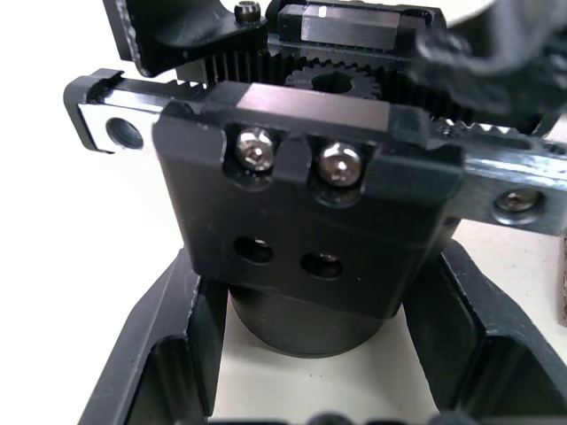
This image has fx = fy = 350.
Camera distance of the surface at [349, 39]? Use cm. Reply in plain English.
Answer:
Relative to the camera, the surface at [349, 39] sits at a depth of 6.7 cm.
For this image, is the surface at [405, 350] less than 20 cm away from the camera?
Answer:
Yes.
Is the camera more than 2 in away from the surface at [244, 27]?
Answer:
Yes.
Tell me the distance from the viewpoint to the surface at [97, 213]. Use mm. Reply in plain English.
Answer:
The camera sees the surface at [97, 213] at a depth of 113 mm.
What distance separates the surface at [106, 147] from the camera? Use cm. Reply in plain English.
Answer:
In camera coordinates, the surface at [106, 147] has a depth of 6.5 cm.
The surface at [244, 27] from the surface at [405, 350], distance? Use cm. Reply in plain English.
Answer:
Straight-line distance, the surface at [244, 27] to the surface at [405, 350]: 8.0 cm.
